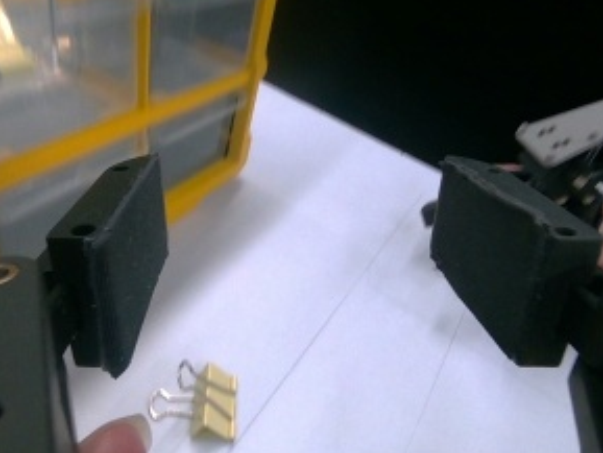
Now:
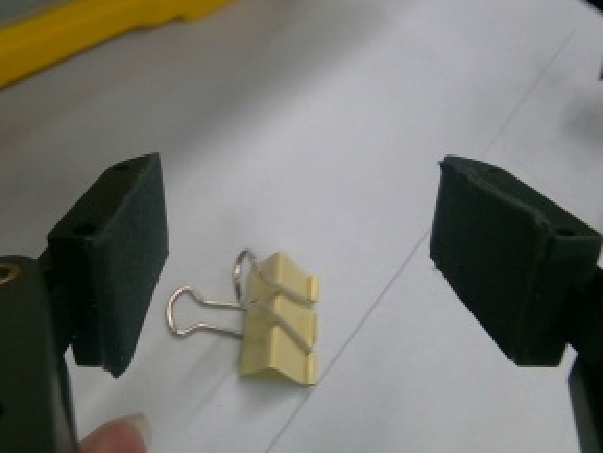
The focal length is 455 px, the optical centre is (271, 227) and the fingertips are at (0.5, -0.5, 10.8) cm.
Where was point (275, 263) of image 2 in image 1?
[206, 368]
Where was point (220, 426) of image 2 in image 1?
out of view
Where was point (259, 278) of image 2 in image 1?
[197, 377]
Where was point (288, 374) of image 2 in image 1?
[217, 430]
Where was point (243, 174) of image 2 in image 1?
[190, 319]
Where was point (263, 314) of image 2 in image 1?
[200, 397]
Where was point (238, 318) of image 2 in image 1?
[190, 407]
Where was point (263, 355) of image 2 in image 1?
[200, 420]
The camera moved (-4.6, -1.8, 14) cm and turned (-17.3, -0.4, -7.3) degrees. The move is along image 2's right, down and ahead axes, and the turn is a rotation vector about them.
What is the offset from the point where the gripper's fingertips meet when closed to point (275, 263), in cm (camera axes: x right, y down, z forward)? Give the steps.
Match in image 1: (206, 368)
Lens distortion: small
Corrected for the turn = (206, 368) rotated by (17.3, 0.4, 7.3) degrees = (204, 218)
Parallax in x = 204 − 275 = -71 px
Pixels from centre = 204 − 271 = -67 px
Depth = (focal length × move right − pixels from centre × move ahead) / parallax = (455 × (-4.6) − (-67) × 14) / (-71) = (-2093 − (-938)) / (-71) = -1155 / (-71) = 16.3 cm
Right of the camera = (x − centre x) × depth / focal length = (275 − 271) × 16.3 / 455 = 0.1 cm
Down from the camera = (y − centre y) × depth / focal length = (263 − 227) × 16.3 / 455 = 1.3 cm
From the fingertips = (right, down, depth) − fingertips = (0.1, 1.3, 16.3) − (0.5, -0.5, 10.8) = (-0.4, 1.8, 5.5) cm
Would closing now pinch that exact spot? no
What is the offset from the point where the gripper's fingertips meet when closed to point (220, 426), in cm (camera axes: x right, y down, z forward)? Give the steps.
Match in image 1: out of view, so can't triangulate
Estimated depth ≈ 14.8 cm
Right of the camera = (x − centre x) × depth / focal length = (220 − 271) × 14.8 / 455 = -1.7 cm
Down from the camera = (y − centre y) × depth / focal length = (426 − 227) × 14.8 / 455 = 6.5 cm
From the fingertips = (right, down, depth) − fingertips = (-1.7, 6.5, 14.8) − (0.5, -0.5, 10.8) = (-2.2, 7.0, 4.0) cm
Would closing now pinch that exact spot? no
